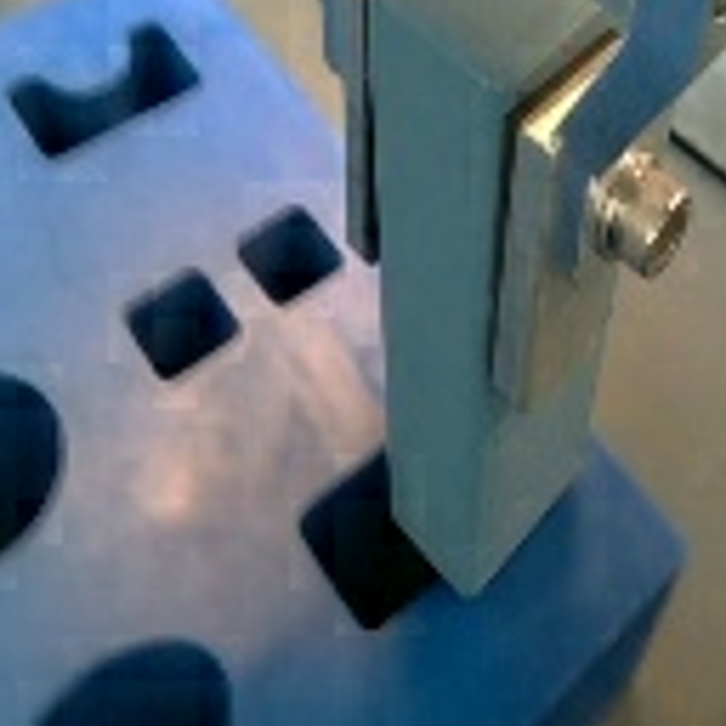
(1) How far apart, point to point, are the surface at (371, 144) and the surface at (19, 144)? Give it in inches. Number only.
Solution: 6.1
(2) Compute the depth of the surface at (331, 445) in camera coordinates. Give it in inches. Number only.
Solution: 8.2
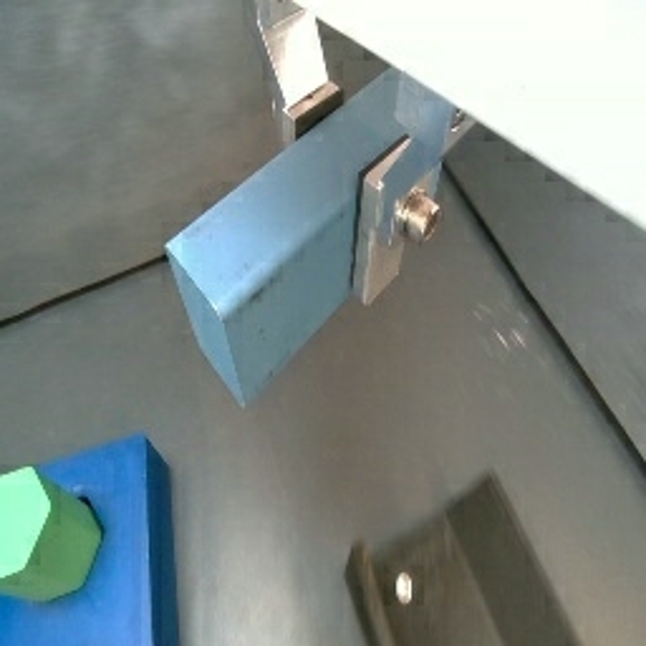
(3) How far apart, point to point, are the surface at (281, 198) and the surface at (581, 218)? Give it in inches. Number only.
Solution: 12.5
(4) Compute the depth of the surface at (281, 198) in camera coordinates. Give it in inches. Number only.
Solution: 4.7
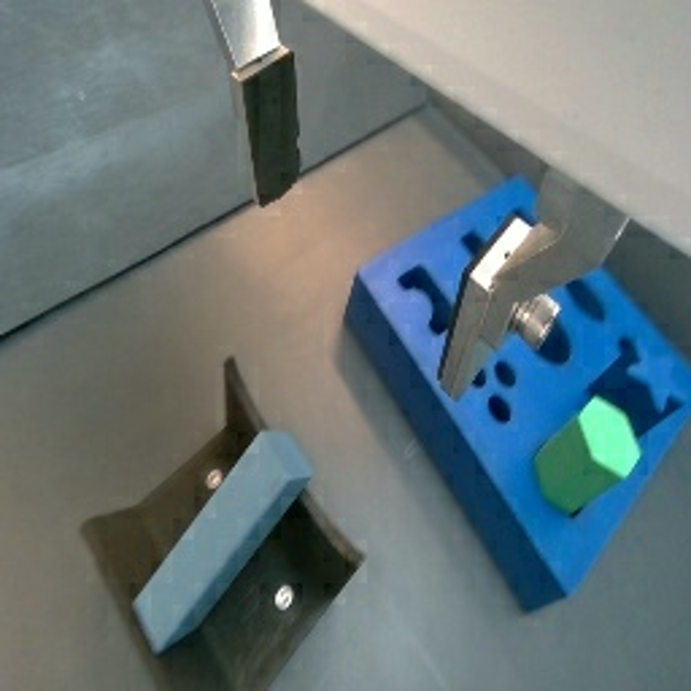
(5) How far apart, point to point, are the surface at (408, 344) and the surface at (557, 554)? Give it in inches. Number only.
Solution: 5.7
(6) Compute the depth of the surface at (487, 300) in camera coordinates. Give it in inches. Number only.
Solution: 3.8
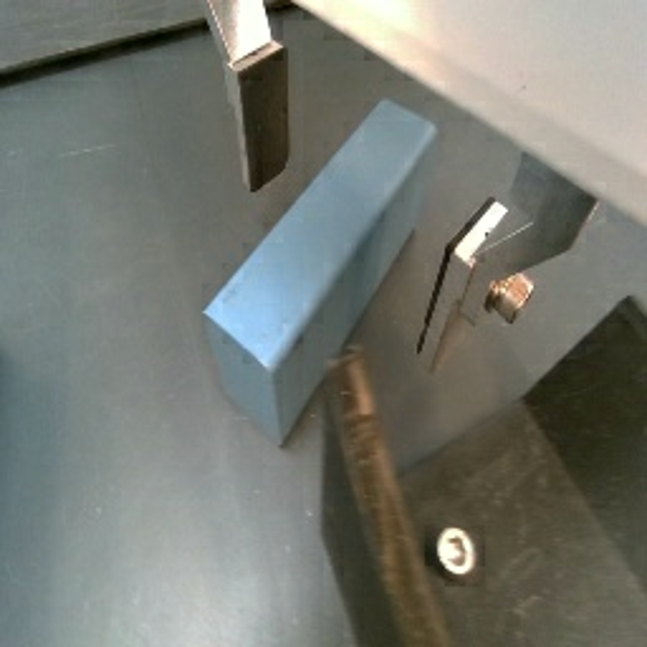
(7) How far apart, point to point, are the surface at (577, 456) and the surface at (580, 612)? Give it in inches. Number only.
Solution: 1.3
(8) Compute the depth of the surface at (577, 456) in camera coordinates. Give it in inches. Number only.
Solution: 4.8
